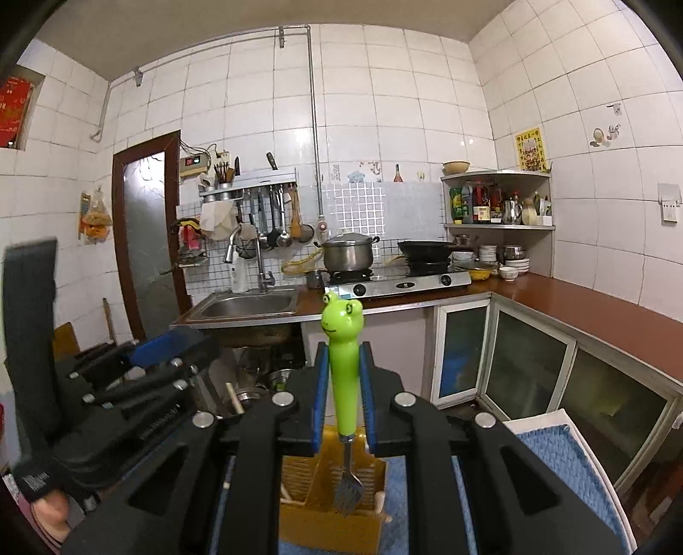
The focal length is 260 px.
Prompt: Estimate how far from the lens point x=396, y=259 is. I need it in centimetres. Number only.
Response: 158.3

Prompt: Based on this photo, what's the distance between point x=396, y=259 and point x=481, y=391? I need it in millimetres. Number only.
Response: 939

